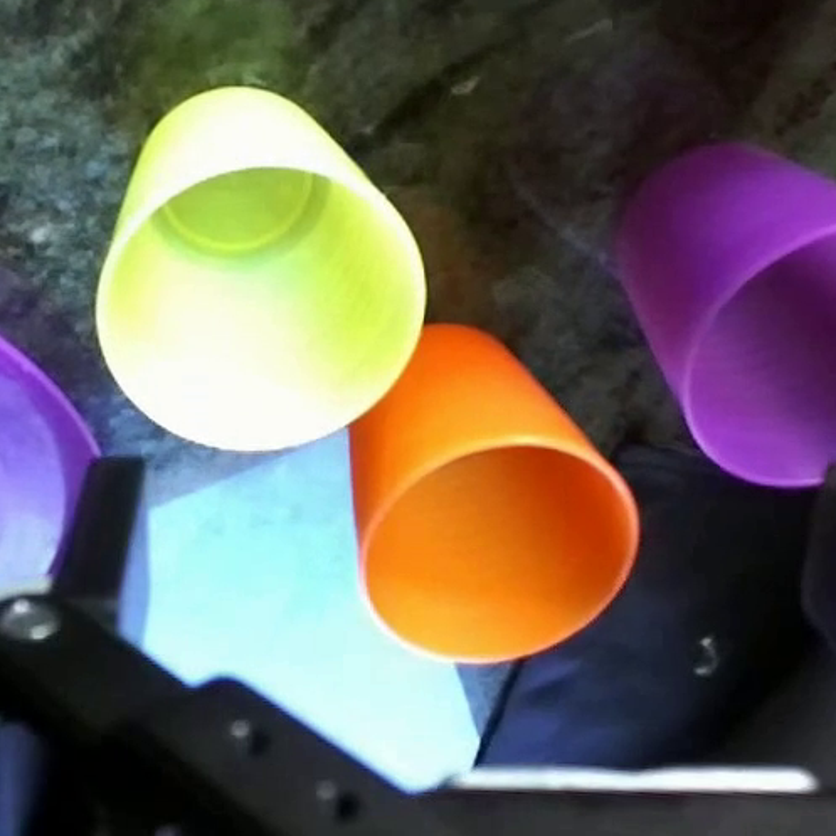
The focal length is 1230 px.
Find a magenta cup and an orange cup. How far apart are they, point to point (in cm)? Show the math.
Magenta cup: at (808, 298), depth ≈ 36.0 cm
Orange cup: at (493, 500), depth ≈ 38.4 cm
Offset in the image plane ≈ 10.6 cm
Depth offset = 38.4 − 36.0 = 2.4 cm
Straight-line distance = √(offset in the image plane² + depth offset²) = √(10.6² + 2.4²) = 10.9 cm
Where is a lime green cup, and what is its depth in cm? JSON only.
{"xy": [261, 273], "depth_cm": 36.6}
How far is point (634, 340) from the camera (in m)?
0.401
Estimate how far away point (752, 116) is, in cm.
36.4
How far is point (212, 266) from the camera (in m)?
0.367
